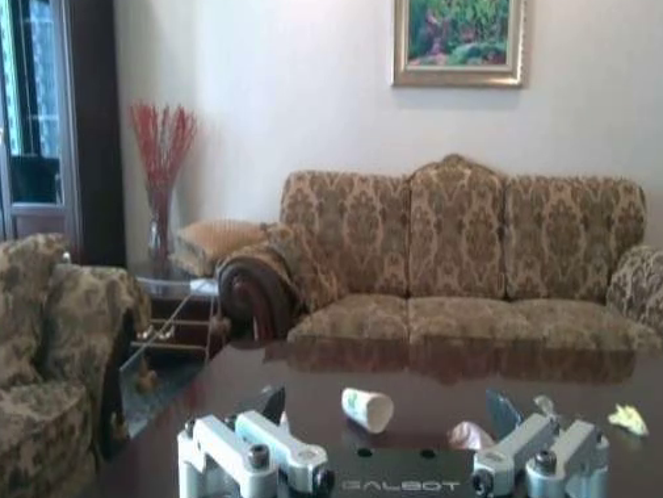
The paper cup at pixel (366, 406) sits 0.90 m from the camera.
From the viewpoint of this photo, the point at (345, 71) is 2.70 m away.
Between the point at (607, 185) and the point at (363, 146), the greater distance from the camera belongs to the point at (363, 146).
